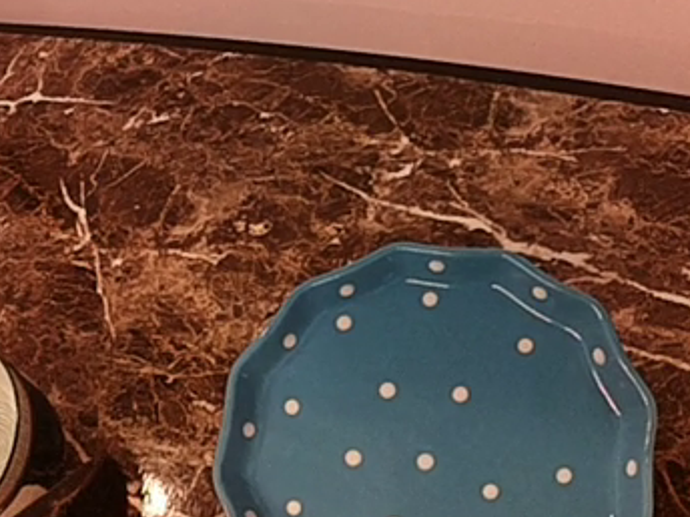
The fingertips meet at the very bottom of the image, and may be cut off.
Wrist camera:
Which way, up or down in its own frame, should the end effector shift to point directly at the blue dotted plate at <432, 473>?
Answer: It's down.
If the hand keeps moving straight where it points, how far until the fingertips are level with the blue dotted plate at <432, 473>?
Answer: 13.7 centimetres ahead.
